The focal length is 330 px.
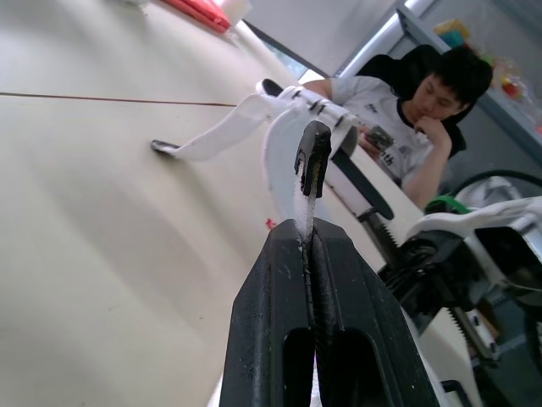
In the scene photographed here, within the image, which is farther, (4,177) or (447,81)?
(447,81)

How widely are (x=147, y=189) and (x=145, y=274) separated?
0.061m

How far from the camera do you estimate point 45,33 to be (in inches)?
9.10

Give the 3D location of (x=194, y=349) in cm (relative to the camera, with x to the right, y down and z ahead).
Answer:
(-3.5, 6.7, 15.1)

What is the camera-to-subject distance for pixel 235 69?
489mm

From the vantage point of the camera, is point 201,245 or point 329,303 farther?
point 201,245

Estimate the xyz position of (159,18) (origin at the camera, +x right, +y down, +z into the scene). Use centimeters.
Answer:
(-13.8, -22.6, 40.7)

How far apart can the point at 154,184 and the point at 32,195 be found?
0.231 feet

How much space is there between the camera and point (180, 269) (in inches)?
6.97

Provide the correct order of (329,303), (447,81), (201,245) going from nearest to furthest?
(329,303) < (201,245) < (447,81)

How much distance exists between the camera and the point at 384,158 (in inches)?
42.91

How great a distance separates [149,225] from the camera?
18.3 centimetres

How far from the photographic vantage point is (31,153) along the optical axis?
0.160 m

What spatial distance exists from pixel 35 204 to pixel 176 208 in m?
0.077

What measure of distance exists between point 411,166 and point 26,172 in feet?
3.548

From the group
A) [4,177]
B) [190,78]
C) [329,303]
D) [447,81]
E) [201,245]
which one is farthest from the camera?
[447,81]

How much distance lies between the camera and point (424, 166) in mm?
1032

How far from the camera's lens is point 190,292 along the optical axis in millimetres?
171

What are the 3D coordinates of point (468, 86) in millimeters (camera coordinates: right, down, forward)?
(580, -339, 970)

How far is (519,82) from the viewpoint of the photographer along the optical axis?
1208 mm

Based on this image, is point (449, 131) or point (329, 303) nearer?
point (329, 303)

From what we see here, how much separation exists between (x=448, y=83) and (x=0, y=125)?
1105 millimetres

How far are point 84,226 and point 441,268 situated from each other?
197mm
